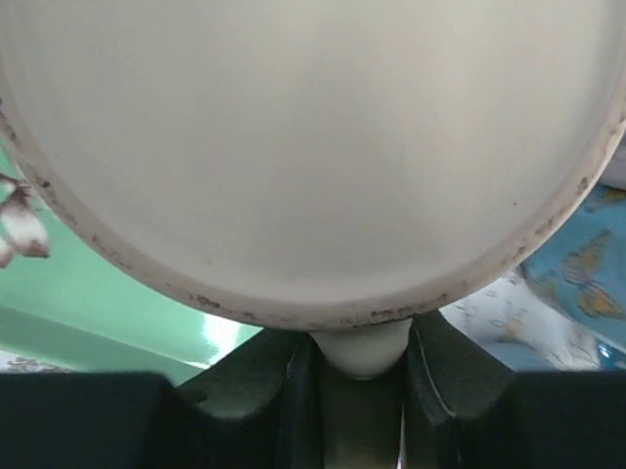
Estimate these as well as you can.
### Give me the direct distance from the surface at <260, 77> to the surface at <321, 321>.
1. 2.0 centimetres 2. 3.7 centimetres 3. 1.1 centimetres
2.

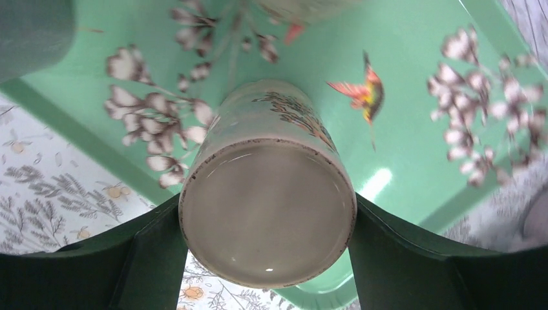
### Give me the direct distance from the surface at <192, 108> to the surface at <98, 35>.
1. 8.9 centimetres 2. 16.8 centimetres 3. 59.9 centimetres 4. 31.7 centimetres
1.

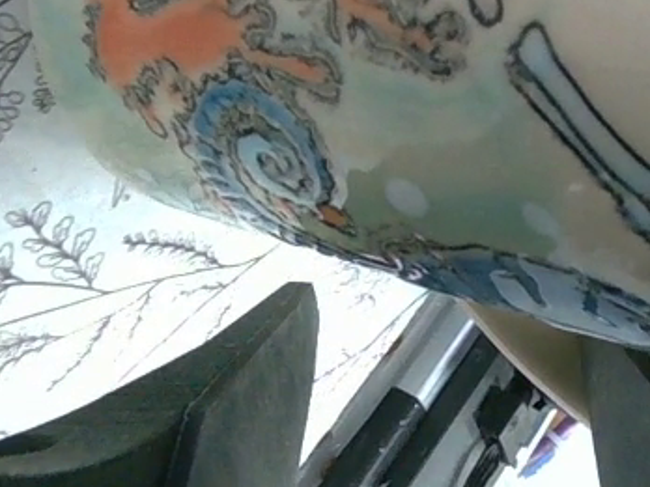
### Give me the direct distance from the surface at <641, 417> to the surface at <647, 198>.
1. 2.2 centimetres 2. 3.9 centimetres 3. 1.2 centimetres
2.

